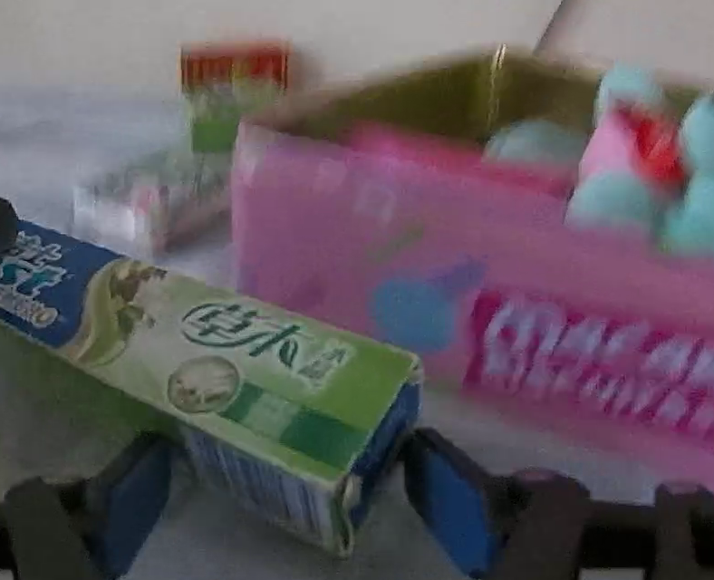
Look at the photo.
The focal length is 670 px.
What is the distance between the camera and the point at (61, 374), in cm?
14.1cm.
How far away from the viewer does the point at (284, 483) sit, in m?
0.113m.
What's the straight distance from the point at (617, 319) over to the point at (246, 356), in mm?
100mm.
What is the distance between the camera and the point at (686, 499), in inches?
3.3in.
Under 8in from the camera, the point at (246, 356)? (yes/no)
Yes.
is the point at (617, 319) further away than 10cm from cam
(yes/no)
Yes.
